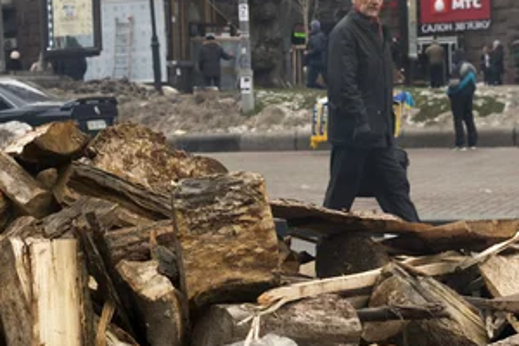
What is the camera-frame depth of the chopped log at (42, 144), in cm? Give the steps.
Opposite edges: (12, 157), (87, 134)
Real span parallel to the image plane ≈ 32.4 cm
Apparent span = √((87 - 12)² + (157 - 134)²) = 78 px
Focal length ≈ 1440 px
Distance from the camera = focal length × real span / apparent span = 1440 × 32.4 / 78 = 598.2 cm
